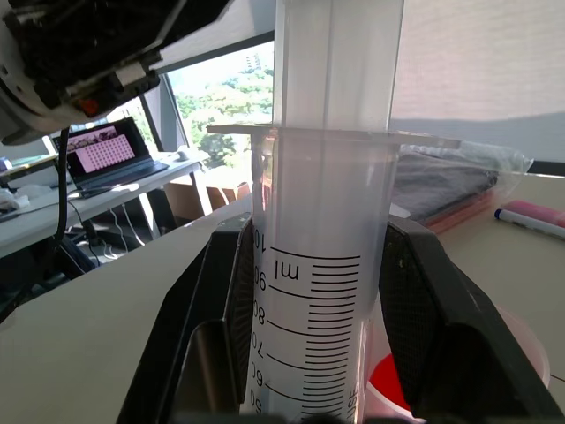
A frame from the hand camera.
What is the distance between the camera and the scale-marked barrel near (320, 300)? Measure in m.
0.082 m.
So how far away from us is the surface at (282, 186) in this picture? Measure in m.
0.079 m.
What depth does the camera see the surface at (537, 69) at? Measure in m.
0.657 m.
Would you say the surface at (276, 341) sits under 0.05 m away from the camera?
No.
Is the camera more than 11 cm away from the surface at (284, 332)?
No.
